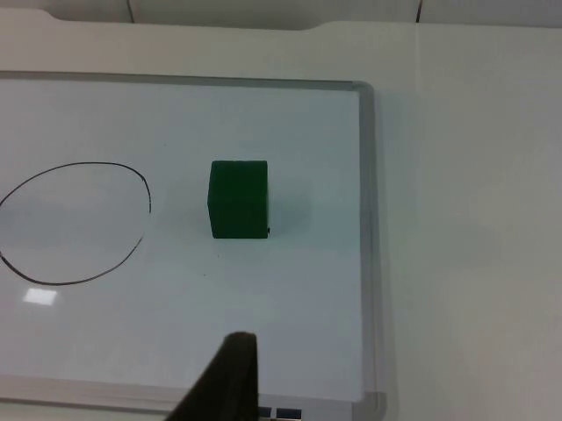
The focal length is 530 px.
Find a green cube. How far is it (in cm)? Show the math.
Pixel: (238, 198)
Opposite edges: (238, 160), (238, 239)
Span in the image = 239 - 160 = 79 px
Real span ≈ 6.8 cm
Depth = focal length * real span / span in the image = 530 * 6.8 / 79 = 45.6 cm
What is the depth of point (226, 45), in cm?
67.3
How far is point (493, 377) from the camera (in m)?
0.388
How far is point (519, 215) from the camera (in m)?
0.482
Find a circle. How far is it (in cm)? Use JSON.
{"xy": [71, 224], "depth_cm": 48.7}
